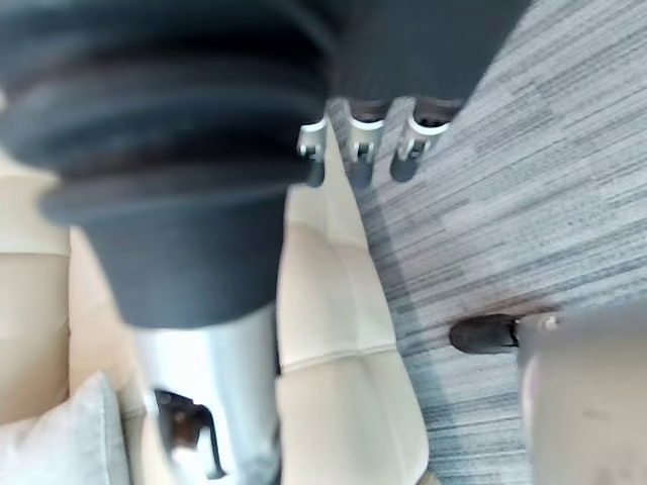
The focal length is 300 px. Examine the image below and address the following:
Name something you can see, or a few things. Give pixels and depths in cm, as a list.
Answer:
- grey cushion (71,445): 38.2 cm

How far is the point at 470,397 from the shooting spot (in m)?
0.545

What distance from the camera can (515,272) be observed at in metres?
0.532

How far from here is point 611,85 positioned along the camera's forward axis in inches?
19.31

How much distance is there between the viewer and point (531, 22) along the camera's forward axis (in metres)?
0.575

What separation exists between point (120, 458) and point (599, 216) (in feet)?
2.619

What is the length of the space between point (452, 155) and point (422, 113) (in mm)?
576

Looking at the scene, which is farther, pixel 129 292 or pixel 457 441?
pixel 457 441

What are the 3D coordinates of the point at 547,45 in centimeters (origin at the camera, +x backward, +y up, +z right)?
(-55.4, 38.4, 42.8)

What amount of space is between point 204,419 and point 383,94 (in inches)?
3.67

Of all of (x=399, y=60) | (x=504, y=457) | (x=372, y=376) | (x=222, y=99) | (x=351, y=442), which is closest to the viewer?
(x=222, y=99)

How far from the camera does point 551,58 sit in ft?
1.795

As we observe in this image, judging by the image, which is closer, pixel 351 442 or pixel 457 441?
pixel 351 442

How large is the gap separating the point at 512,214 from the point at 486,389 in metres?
0.313

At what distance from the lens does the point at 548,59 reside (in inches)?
21.65

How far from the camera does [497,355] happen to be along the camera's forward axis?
1.732 feet

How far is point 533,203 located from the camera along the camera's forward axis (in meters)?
0.531

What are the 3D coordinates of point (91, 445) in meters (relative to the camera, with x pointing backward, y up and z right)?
(-0.390, -0.248, -0.289)
